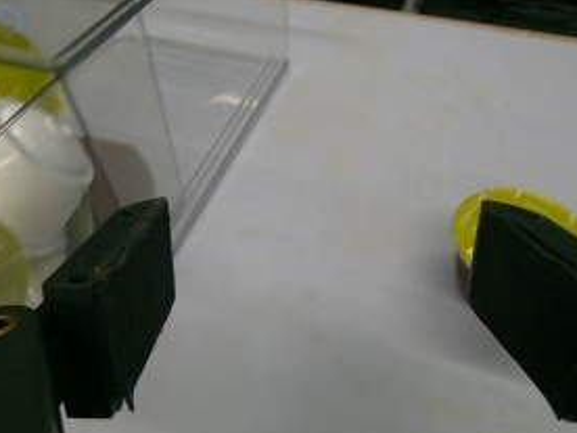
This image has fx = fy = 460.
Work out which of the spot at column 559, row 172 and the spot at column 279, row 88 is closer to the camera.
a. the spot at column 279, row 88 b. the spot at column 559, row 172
b
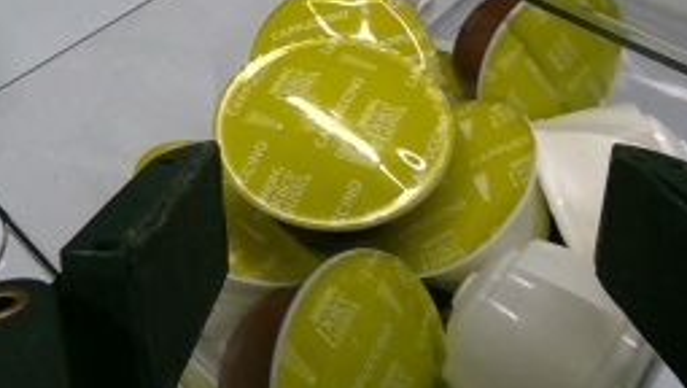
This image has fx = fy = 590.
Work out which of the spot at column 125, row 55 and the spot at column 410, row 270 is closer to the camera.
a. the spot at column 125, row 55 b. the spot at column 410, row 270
b
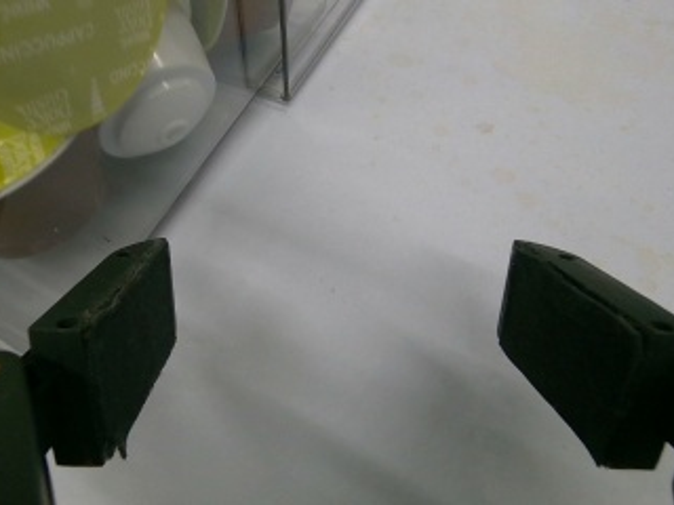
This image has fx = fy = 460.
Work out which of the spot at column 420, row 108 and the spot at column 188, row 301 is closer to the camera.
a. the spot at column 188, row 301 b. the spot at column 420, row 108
a
